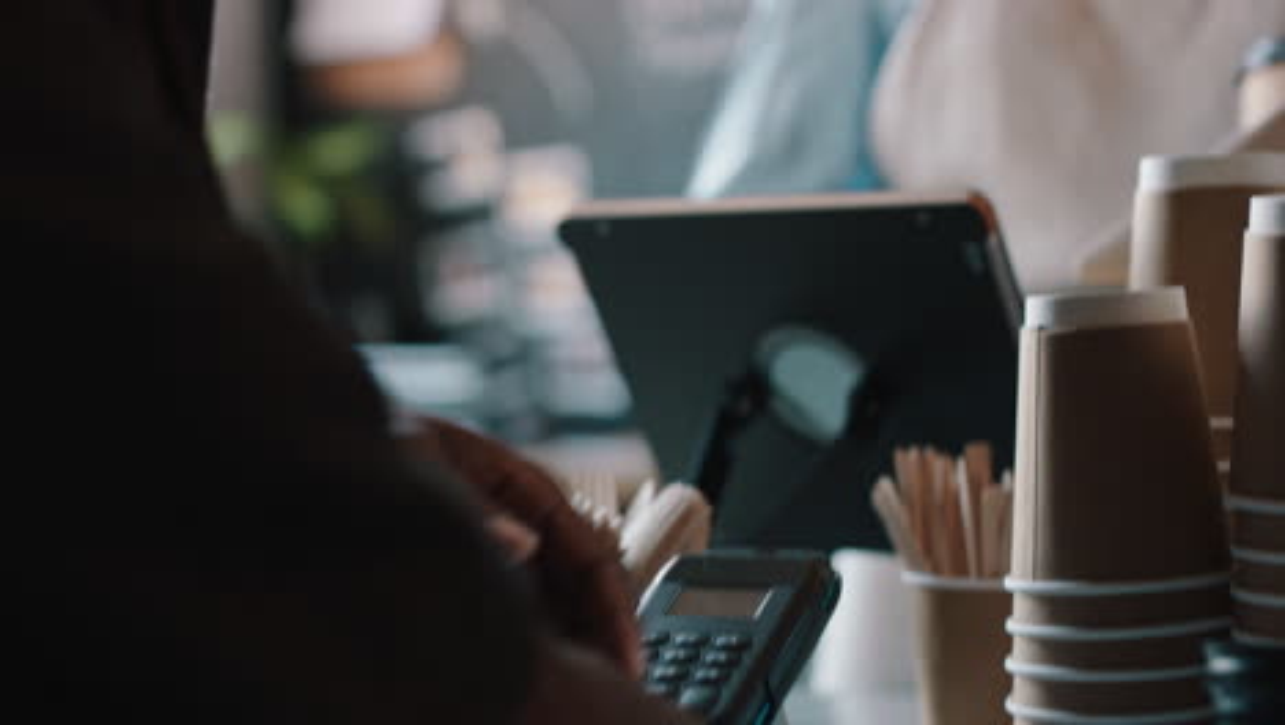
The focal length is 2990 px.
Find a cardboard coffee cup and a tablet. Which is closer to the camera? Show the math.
Cardboard coffee cup: at (1113, 443), depth ≈ 116.2 cm
Tablet: at (825, 286), depth ≈ 176.3 cm
Depths: 116.2 < 176.3
Closer: cardboard coffee cup
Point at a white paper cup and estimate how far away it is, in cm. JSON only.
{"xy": [1116, 630], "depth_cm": 115.9}
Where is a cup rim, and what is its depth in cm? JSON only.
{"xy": [1116, 586], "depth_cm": 115.7}
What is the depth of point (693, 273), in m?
1.84
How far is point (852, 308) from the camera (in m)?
1.77
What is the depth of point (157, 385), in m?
0.81
